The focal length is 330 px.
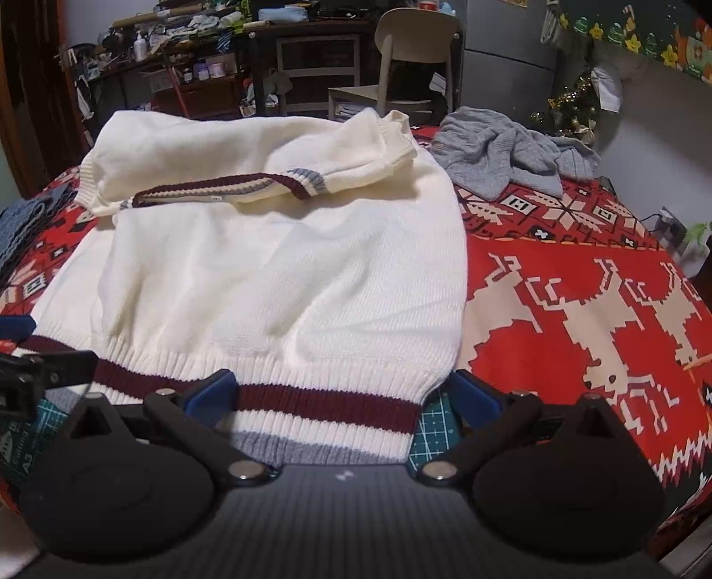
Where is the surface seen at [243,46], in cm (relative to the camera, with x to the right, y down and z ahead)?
(-50.8, -125.5, 128.3)

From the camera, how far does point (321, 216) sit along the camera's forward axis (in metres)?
0.257

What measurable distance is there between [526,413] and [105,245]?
32.8 centimetres

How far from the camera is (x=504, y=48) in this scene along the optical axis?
41.52 inches

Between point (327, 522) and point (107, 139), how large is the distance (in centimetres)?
35.2

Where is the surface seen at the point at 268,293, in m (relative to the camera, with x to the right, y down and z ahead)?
(-0.041, 0.000, 0.177)

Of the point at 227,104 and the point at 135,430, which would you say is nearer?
the point at 135,430

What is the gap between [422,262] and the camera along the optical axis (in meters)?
0.210

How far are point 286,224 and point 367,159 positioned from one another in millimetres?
87

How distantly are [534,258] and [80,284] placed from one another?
364mm

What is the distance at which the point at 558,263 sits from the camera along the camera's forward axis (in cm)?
22.2

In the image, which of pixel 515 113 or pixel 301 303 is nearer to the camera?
pixel 301 303

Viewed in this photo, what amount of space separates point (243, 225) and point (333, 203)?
0.248ft

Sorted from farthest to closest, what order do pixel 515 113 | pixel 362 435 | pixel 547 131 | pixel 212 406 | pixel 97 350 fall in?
pixel 515 113 → pixel 547 131 → pixel 97 350 → pixel 362 435 → pixel 212 406

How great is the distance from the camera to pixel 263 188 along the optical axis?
25.5 centimetres

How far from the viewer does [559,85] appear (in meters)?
1.092

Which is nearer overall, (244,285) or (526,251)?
(244,285)

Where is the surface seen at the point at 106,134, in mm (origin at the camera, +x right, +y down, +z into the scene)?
(-235, -158, 237)

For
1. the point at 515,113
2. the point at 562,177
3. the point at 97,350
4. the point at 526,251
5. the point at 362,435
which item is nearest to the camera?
the point at 362,435

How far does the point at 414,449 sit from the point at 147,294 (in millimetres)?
173

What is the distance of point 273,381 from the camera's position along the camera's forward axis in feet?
0.499

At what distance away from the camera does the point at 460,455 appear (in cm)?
6.1

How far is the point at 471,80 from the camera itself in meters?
1.199
